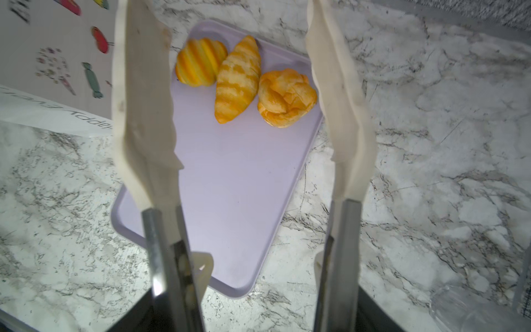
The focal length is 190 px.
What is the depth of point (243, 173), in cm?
31.0
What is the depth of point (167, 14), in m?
0.348
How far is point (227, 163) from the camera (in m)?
0.313
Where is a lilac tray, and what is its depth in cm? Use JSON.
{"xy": [242, 158], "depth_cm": 31.2}
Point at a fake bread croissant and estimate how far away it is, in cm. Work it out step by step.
Location: (238, 75)
Edge pixels: (231, 120), (245, 37)
Size in pixels = √((245 − 231)² + (120 − 37)²) = 84 px
True size ≈ 12.8 cm
Depth = focal length × true size / size in pixels = 190 × 12.8 / 84 = 29.0 cm
